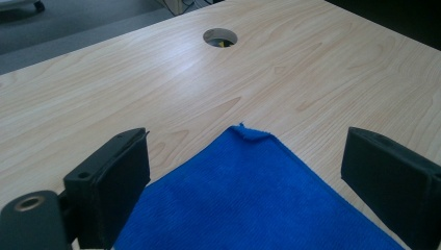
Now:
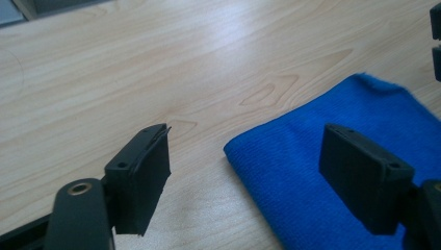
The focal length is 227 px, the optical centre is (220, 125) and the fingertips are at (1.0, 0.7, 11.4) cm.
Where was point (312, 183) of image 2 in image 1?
[188, 240]
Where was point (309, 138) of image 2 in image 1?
[186, 195]
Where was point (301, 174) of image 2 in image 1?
[174, 234]
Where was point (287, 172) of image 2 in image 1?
[158, 236]
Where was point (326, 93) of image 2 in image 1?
[208, 146]
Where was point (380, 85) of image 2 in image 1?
[250, 135]
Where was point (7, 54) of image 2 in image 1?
out of view
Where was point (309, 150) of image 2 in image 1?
[186, 207]
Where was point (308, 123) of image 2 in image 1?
[187, 180]
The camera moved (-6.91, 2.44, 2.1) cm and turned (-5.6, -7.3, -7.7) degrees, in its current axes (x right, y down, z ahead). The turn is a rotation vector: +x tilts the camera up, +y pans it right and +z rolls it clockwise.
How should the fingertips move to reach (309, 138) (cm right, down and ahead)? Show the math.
Match in image 1: (186, 195)
Lens distortion: small
With the camera's turn undone = (186, 195) rotated by (5.6, 7.3, 7.7) degrees = (208, 168)
Disparity in x = 208 - 309 = -101 px
Pixels from centre = 208 - 220 = -12 px
Depth = (focal length * move right - pixels from centre * move ahead) / disparity = (227 * (-6.91) - (-12) * 2.1) / (-101) = (-1568.57 - (-25.2)) / (-101) = -1543.37 / (-101) = 15.3 cm
Right of the camera = (x - centre x) * depth / focal length = (309 - 220) * 15.3 / 227 = 6.0 cm
Down from the camera = (y - centre y) * depth / focal length = (138 - 125) * 15.3 / 227 = 0.9 cm
Offset = (right, down, depth) - fingertips = (6.0, 0.9, 15.3) - (1.0, 0.7, 11.4) = (5.0, 0.2, 3.9) cm
Between the fingers? no
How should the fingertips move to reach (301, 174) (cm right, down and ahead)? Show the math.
Match in image 1: (174, 234)
Lens distortion: small
With the camera's turn undone = (174, 234) rotated by (5.6, 7.3, 7.7) degrees = (193, 201)
Disparity in x = 193 - 301 = -108 px
Pixels from centre = 193 - 220 = -27 px
Depth = (focal length * move right - pixels from centre * move ahead) / disparity = (227 * (-6.91) - (-27) * 2.1) / (-108) = (-1568.57 - (-56.7)) / (-108) = -1511.87 / (-108) = 14.0 cm
Right of the camera = (x - centre x) * depth / focal length = (301 - 220) * 14.0 / 227 = 5.0 cm
Down from the camera = (y - centre y) * depth / focal length = (174 - 125) * 14.0 / 227 = 3.0 cm
Offset = (right, down, depth) - fingertips = (5.0, 3.0, 14.0) - (1.0, 0.7, 11.4) = (4.0, 2.3, 2.6) cm
Between the fingers? no
